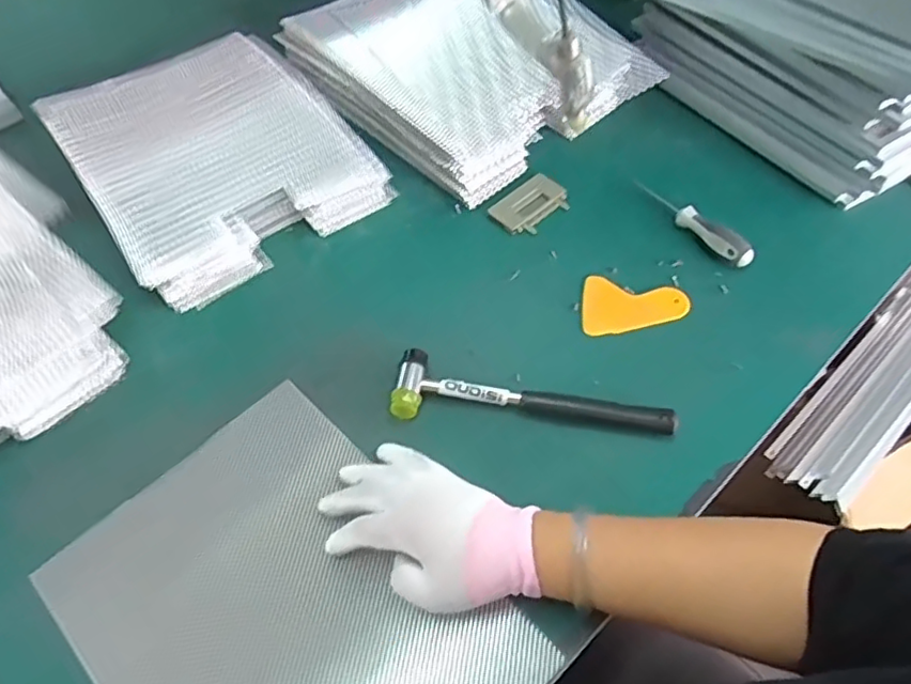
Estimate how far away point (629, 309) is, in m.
0.645
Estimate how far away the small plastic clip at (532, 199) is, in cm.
72.2
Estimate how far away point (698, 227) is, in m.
0.683
